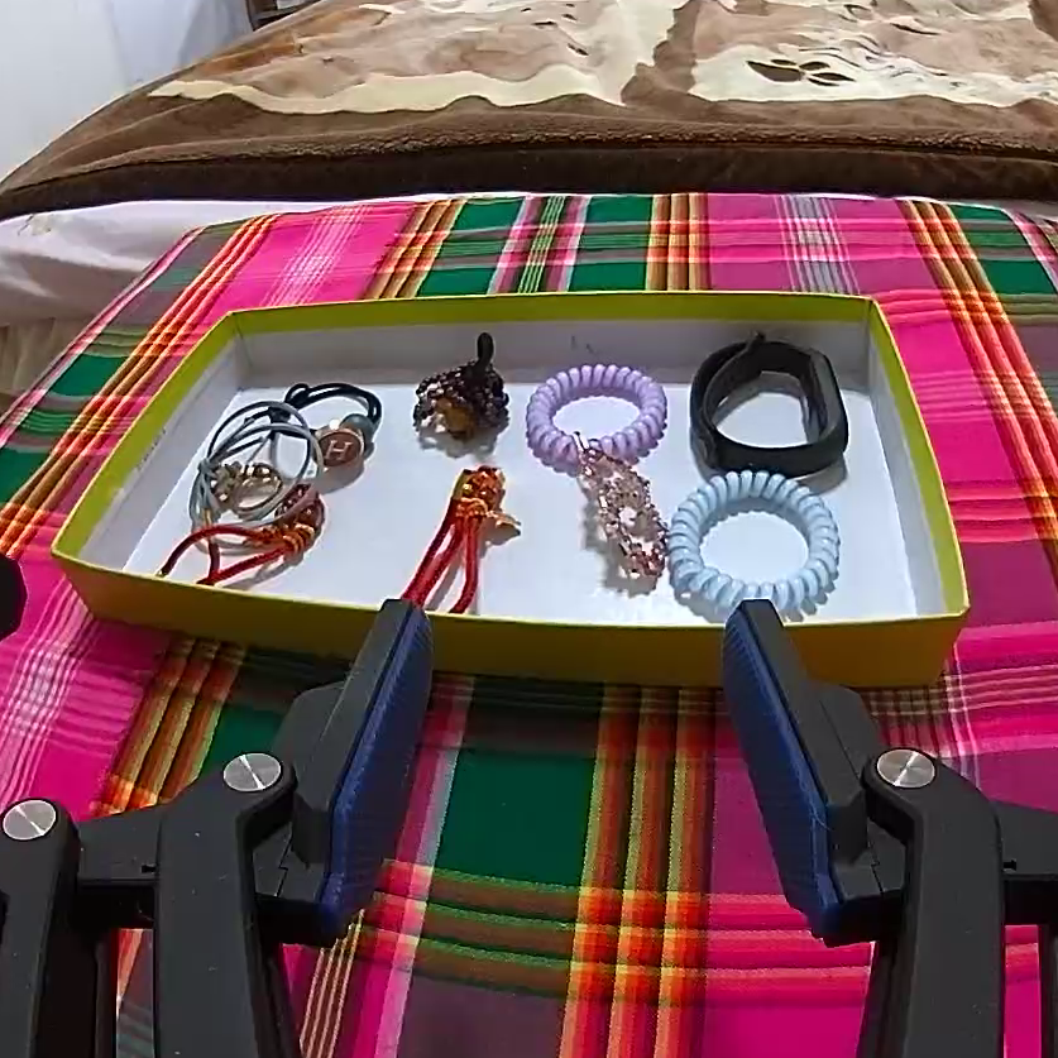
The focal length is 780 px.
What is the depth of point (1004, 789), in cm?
16.5
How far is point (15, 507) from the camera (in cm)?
28.4
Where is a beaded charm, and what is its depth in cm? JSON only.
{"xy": [460, 397], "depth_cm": 27.9}
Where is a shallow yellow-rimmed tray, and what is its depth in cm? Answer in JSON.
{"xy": [915, 454], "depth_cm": 22.7}
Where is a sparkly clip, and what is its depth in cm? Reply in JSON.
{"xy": [625, 508], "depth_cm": 24.9}
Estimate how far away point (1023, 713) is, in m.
0.180
